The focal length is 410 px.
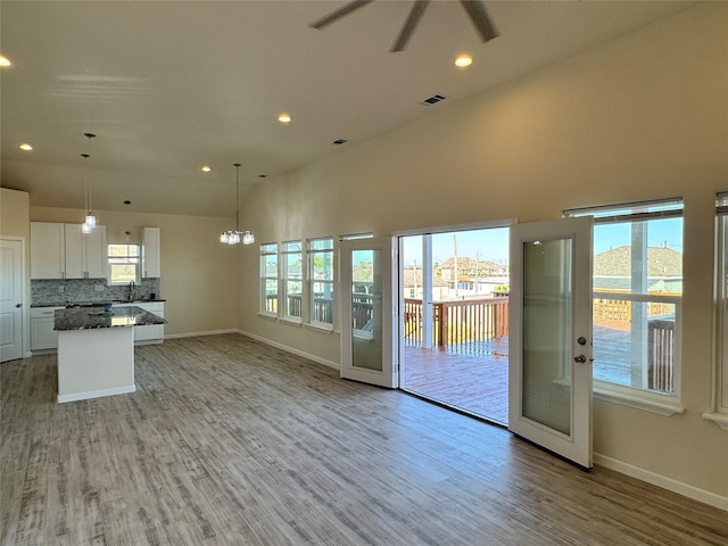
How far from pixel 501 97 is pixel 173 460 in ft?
15.0

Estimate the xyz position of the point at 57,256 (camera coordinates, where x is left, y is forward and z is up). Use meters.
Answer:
(5.95, 7.87, 0.32)

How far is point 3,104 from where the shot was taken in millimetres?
4402

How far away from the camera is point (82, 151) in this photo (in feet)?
20.8

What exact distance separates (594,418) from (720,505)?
0.90 m

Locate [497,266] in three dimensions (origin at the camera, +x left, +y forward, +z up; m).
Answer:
(-3.37, 10.23, 0.16)

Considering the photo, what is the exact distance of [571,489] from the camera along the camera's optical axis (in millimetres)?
2984

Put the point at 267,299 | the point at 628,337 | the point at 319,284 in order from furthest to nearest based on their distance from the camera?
the point at 267,299 > the point at 319,284 > the point at 628,337

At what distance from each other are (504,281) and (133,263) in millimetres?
8707

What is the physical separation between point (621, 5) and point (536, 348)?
110 inches

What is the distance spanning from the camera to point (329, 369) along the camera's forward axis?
21.8ft

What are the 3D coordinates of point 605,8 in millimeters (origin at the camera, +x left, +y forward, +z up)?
(-1689, 2836, 1848)

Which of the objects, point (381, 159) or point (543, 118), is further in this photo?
point (381, 159)

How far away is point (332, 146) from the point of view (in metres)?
6.14

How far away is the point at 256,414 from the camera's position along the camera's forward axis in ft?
15.1

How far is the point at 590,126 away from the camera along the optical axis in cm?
340

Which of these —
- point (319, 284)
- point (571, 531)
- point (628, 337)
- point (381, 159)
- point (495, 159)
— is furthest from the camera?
point (319, 284)

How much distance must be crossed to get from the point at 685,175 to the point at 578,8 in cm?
141

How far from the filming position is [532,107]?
3.82 meters

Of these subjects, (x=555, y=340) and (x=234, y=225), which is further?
(x=234, y=225)

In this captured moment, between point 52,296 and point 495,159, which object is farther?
point 52,296

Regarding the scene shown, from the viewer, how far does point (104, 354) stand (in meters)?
5.33

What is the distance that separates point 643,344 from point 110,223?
31.5 feet
